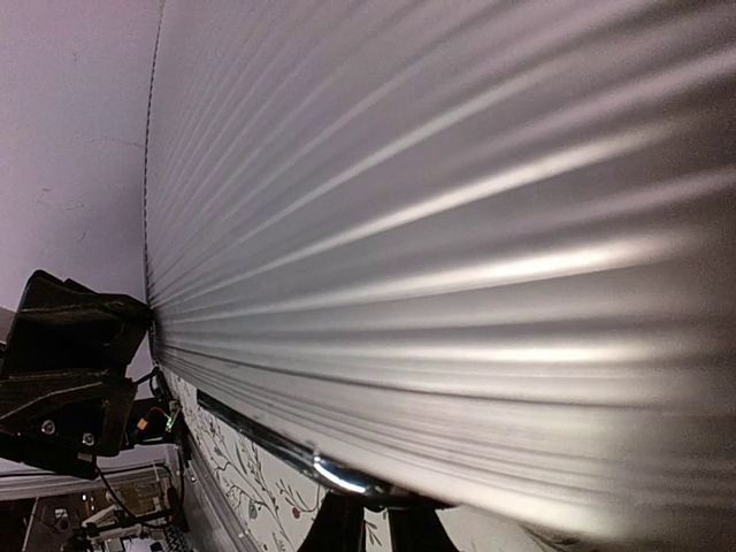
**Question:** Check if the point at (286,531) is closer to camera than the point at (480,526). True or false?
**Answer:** False

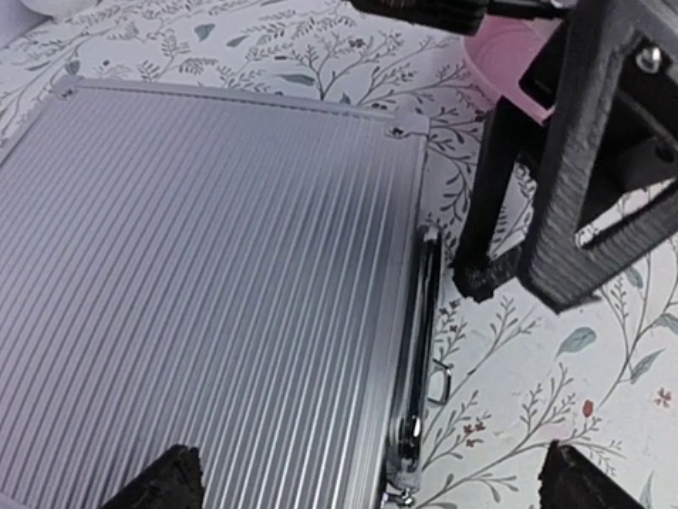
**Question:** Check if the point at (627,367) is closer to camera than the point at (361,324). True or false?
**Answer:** False

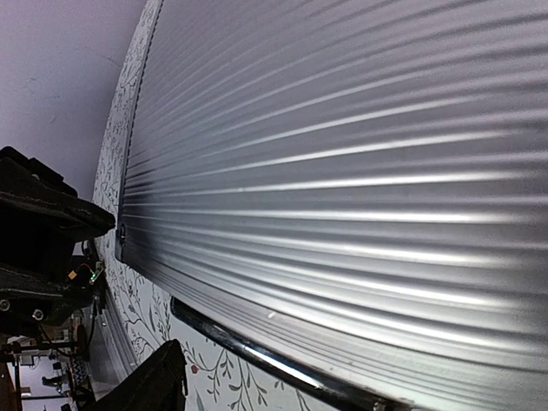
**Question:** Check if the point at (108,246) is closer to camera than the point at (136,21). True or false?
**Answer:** True

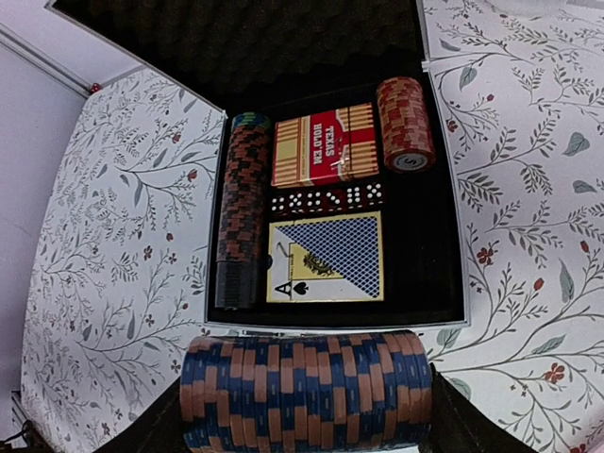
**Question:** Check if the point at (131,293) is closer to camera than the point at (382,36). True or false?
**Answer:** False

